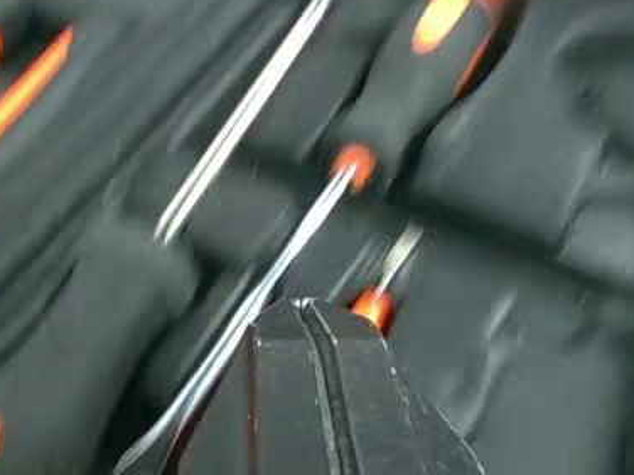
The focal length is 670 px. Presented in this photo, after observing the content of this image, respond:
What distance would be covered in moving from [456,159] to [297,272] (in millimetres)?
48

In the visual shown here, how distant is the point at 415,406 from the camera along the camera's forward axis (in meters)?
0.069

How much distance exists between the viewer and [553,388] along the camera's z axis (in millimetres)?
128

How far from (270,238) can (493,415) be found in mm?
54

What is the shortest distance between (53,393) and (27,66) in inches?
4.10

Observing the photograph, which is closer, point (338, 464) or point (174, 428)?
point (338, 464)

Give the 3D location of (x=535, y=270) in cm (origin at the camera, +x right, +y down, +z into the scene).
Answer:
(4.5, 0.7, 14.1)

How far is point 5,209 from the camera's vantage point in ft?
0.418

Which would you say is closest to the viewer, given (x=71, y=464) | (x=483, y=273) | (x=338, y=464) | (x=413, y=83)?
(x=338, y=464)

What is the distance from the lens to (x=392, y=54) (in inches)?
7.02

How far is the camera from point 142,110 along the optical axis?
15.0 cm

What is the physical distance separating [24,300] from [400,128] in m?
0.091

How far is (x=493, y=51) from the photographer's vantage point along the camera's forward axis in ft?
0.619

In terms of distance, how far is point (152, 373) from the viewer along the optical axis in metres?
0.117

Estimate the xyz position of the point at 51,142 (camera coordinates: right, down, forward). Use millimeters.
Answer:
(-58, -21, 141)

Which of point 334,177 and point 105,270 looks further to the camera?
point 334,177

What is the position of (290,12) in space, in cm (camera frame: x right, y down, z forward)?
(-0.8, -6.2, 18.7)

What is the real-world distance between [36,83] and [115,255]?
0.196 ft

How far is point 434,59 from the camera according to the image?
17.4 centimetres

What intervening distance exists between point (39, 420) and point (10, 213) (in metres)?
0.047

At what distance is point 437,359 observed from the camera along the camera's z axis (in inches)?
4.71

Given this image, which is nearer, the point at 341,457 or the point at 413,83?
the point at 341,457

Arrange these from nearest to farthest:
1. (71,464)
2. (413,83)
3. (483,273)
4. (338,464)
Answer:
(338,464) → (71,464) → (483,273) → (413,83)
